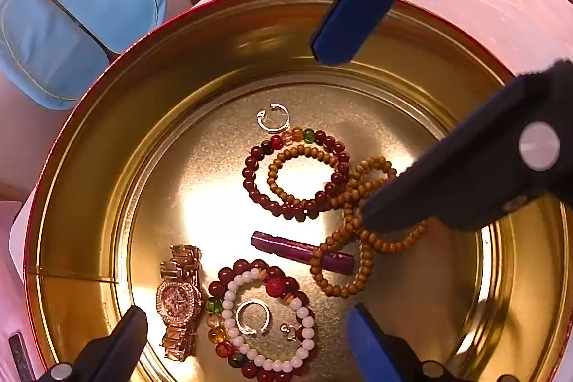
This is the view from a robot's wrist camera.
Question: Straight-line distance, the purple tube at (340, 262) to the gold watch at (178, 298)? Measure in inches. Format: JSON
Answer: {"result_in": 3.9}

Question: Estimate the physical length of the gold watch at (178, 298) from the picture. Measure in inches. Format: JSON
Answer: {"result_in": 2.9}

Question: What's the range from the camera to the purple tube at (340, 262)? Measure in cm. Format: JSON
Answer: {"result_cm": 16.5}

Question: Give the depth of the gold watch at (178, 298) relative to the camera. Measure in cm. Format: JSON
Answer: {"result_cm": 18.1}

